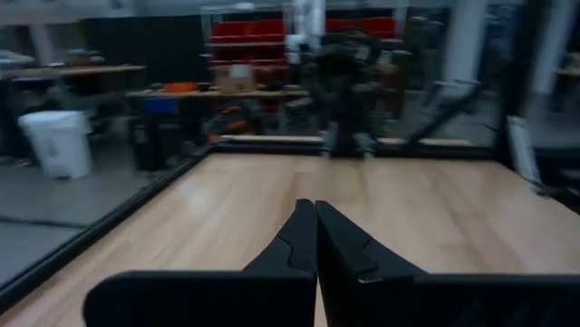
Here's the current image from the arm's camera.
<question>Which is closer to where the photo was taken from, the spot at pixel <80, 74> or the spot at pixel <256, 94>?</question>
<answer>spot at pixel <256, 94></answer>
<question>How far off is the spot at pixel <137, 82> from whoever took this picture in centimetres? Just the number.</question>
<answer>399</answer>
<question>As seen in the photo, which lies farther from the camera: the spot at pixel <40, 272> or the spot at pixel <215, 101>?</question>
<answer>spot at pixel <215, 101></answer>
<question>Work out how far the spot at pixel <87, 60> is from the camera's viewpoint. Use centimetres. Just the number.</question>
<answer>369</answer>
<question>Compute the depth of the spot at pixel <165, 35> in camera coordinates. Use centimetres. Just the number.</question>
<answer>401</answer>
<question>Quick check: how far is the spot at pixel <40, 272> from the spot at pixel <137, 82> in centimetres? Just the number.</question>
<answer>427</answer>
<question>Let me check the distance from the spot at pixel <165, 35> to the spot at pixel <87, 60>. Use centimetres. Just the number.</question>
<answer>102</answer>
